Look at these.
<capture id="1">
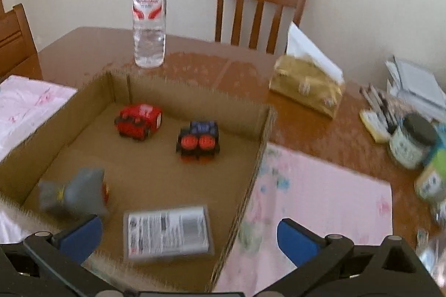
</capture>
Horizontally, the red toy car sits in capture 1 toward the left.
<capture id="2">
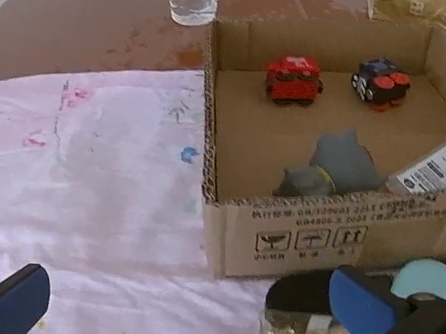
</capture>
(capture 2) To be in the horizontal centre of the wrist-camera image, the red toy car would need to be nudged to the left.
